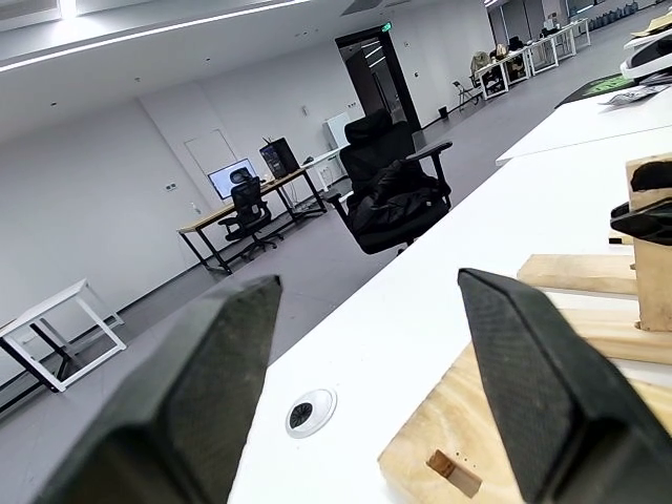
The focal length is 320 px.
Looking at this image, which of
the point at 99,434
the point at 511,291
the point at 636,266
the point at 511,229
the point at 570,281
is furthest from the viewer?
the point at 511,229

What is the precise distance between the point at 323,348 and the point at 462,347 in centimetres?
17.3

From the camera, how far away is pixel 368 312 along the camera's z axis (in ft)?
1.448

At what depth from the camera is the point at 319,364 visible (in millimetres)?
377

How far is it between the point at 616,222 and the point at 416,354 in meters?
0.202

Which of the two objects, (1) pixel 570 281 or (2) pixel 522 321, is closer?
(2) pixel 522 321

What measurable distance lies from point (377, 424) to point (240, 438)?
225 millimetres

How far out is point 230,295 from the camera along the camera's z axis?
7.2 cm

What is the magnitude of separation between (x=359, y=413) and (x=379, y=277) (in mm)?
258

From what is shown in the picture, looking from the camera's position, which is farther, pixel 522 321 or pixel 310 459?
pixel 310 459

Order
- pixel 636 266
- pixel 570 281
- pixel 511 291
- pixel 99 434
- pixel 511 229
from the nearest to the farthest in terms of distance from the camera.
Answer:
pixel 99 434, pixel 511 291, pixel 636 266, pixel 570 281, pixel 511 229

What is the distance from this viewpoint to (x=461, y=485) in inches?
7.09

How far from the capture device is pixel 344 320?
1.460 feet

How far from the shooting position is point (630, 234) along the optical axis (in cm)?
20.6

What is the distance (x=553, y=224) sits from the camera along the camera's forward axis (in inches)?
17.51

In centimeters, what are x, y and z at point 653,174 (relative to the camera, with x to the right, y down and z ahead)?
(18.2, -5.6, 18.9)

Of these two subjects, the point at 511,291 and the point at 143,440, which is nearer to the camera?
the point at 143,440

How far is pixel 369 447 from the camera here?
252 mm

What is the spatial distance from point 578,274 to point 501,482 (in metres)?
0.220

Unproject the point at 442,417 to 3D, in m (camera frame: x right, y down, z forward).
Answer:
(0.063, 0.102, 0.218)

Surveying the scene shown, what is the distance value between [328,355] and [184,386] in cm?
34.7

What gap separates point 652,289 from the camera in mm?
213

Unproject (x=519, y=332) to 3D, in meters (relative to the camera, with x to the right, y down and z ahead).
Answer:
(0.034, 0.013, 0.064)
